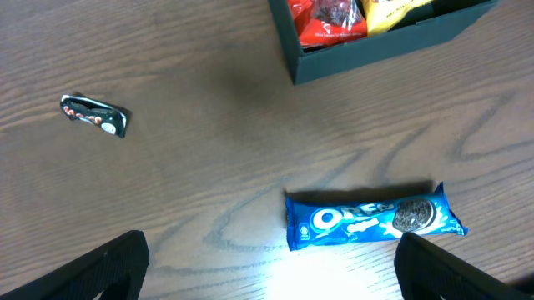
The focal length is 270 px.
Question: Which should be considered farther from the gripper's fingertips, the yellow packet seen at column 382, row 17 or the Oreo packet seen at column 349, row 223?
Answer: The yellow packet.

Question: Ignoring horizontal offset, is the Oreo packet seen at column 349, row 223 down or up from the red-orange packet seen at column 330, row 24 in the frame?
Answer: Down.

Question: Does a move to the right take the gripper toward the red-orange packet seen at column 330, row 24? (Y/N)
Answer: Y.

